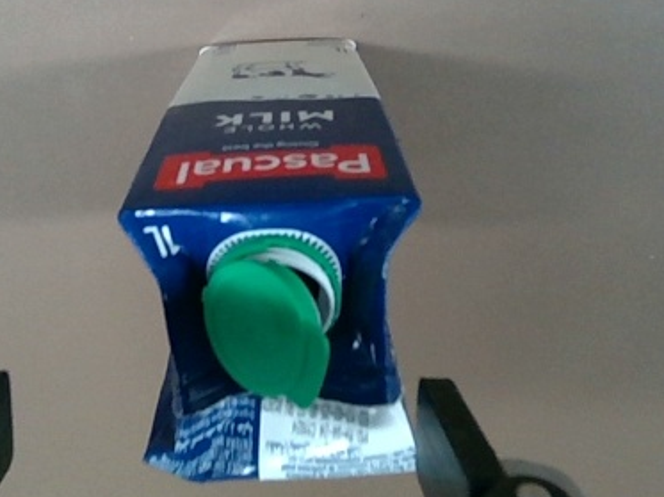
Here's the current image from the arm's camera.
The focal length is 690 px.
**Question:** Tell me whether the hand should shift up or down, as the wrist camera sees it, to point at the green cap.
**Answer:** Shift up.

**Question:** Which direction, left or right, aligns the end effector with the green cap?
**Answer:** For the green cap, it's right.

